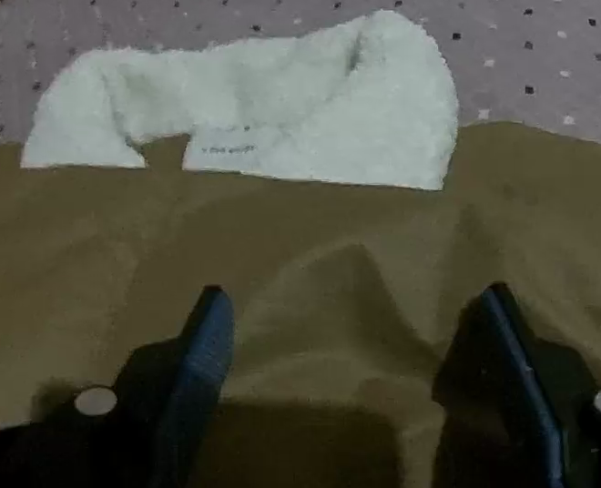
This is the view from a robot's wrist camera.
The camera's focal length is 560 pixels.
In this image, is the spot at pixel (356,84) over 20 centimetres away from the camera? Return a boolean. True
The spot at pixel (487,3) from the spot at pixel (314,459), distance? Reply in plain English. distance from the spot at pixel (487,3) to the spot at pixel (314,459) is roughly 38.2 centimetres
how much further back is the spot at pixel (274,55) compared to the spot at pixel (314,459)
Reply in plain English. With the spot at pixel (314,459) set to zero depth, the spot at pixel (274,55) sits at 21.1 centimetres.
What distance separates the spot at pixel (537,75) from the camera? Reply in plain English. The estimated depth of the spot at pixel (537,75) from the camera is 32.6 centimetres.
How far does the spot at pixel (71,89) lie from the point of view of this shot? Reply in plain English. Relative to the camera, the spot at pixel (71,89) sits at a depth of 30.8 centimetres.
